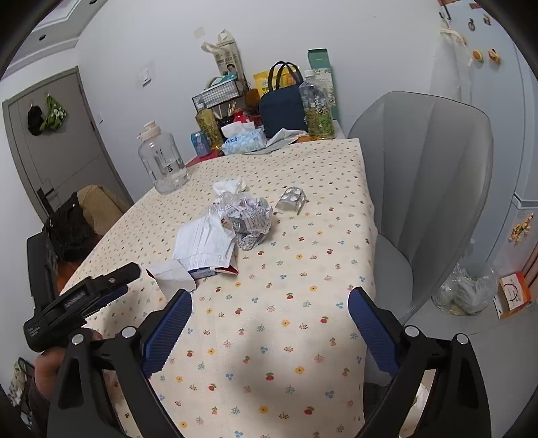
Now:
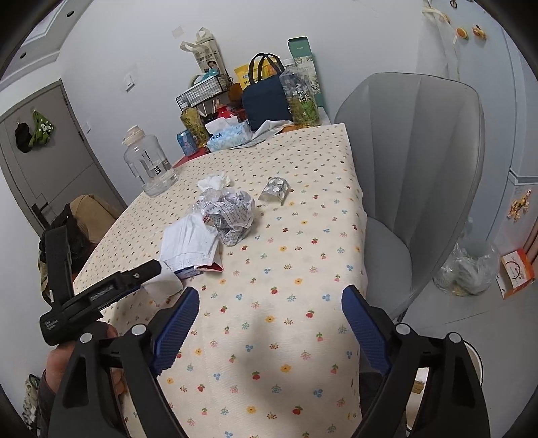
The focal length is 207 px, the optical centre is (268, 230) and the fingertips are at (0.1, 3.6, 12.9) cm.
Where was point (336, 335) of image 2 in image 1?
[347, 341]
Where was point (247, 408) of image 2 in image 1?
[259, 407]
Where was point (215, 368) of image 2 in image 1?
[227, 368]
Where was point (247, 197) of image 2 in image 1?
[265, 204]
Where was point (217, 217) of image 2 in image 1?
[237, 220]
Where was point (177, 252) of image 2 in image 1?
[192, 252]
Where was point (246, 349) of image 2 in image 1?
[260, 351]
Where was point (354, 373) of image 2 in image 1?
[362, 377]
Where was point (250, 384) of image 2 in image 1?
[262, 385]
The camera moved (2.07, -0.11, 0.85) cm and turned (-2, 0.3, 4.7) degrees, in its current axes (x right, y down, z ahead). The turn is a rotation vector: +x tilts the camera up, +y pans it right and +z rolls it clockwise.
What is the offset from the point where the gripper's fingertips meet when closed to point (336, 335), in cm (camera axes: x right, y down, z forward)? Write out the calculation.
In image 1: (347, 341)
Lens distortion: too large to triangulate
Depth by eye ~ 15.1 cm
Right of the camera ~ 5.6 cm
Down from the camera ~ 8.8 cm
From the fingertips = (right, down, depth) - fingertips = (5.6, 8.8, 15.1) - (0.1, 3.6, 12.9) = (5.5, 5.2, 2.2) cm
Between the fingers? no
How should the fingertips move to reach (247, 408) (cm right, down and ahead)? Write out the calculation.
In image 1: (259, 407)
Lens distortion: too large to triangulate
Depth by eye ~ 12.1 cm
Right of the camera ~ -1.7 cm
Down from the camera ~ 14.3 cm
From the fingertips = (right, down, depth) - fingertips = (-1.7, 14.3, 12.1) - (0.1, 3.6, 12.9) = (-1.8, 10.7, -0.8) cm
Between the fingers? no
